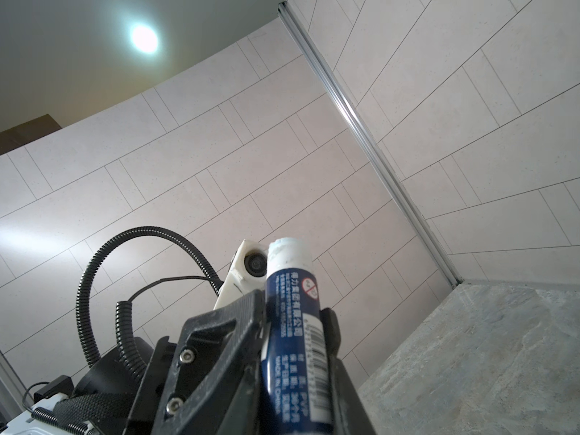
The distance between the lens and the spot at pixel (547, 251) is 0.489 m.
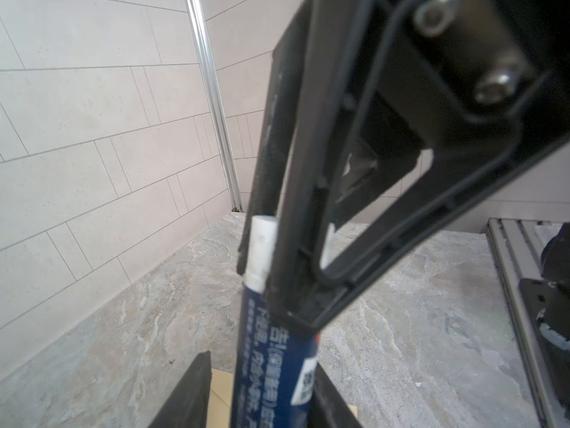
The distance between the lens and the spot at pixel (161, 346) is 0.389 m.
